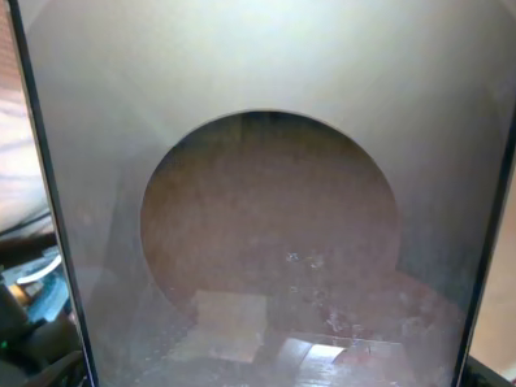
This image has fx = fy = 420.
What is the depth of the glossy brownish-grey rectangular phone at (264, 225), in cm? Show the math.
Physical span ~ 8.0 cm
Endpoints: (57, 225), (497, 225)
Span in pixels = 497 - 57 = 440 px
Distance = focal length * physical span / span in pixels = 420 * 8.0 / 440 = 7.6 cm
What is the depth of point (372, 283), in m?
0.080
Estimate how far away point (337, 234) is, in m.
0.077
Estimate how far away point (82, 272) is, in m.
0.081
